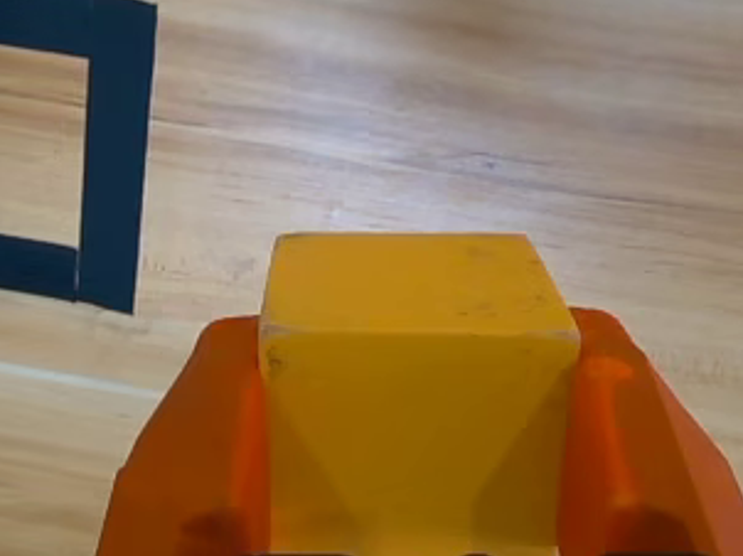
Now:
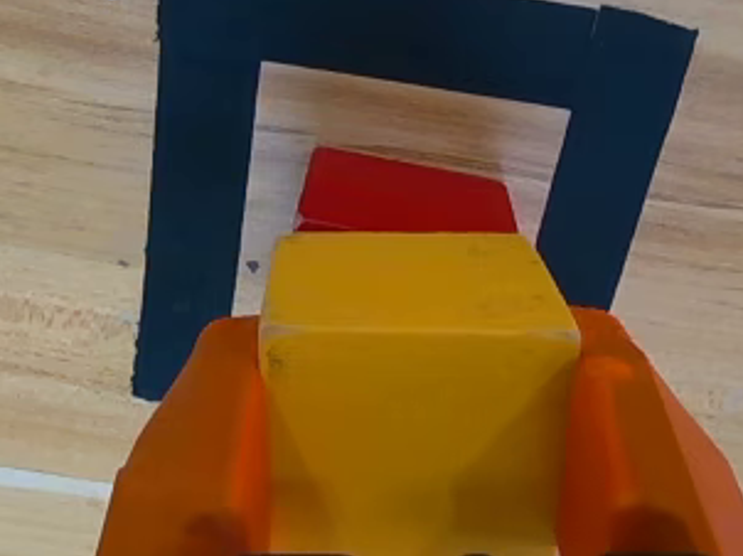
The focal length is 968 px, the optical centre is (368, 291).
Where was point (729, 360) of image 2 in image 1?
[232, 239]
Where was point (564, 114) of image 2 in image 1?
[84, 61]
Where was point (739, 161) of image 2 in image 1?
[204, 93]
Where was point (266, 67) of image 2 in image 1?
out of view
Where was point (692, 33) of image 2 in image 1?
[153, 6]
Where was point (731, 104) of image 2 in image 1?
[190, 53]
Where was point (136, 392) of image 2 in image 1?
out of view
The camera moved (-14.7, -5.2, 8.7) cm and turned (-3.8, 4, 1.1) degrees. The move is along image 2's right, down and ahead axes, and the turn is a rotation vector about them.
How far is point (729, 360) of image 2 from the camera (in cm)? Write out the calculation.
Match in image 1: (232, 239)
Lens distortion: small
Corrected for the turn = (232, 239) rotated by (3.8, -4, -1.1) degrees = (160, 177)
Disparity in x = 160 - 729 = -569 px
Pixels from centre = 160 - 368 = -208 px
Depth = (focal length * move right - pixels from centre * move ahead) / disparity = (968 * (-14.7) - (-208) * 8.7) / (-569) = (-14229.6 - (-1809.6)) / (-569) = -12420 / (-569) = 21.8 cm
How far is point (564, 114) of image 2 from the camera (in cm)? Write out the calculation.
Match in image 1: (84, 61)
Lens distortion: small
Corrected for the turn = (84, 61) rotated by (3.8, -4, -1.1) degrees = (-2, -8)
Disparity in x = -2 - 564 = -566 px
Pixels from centre = -2 - 368 = -370 px
Depth = (focal length * move right - pixels from centre * move ahead) / disparity = (968 * (-14.7) - (-370) * 8.7) / (-566) = (-14229.6 - (-3219)) / (-566) = -11010.6 / (-566) = 19.5 cm
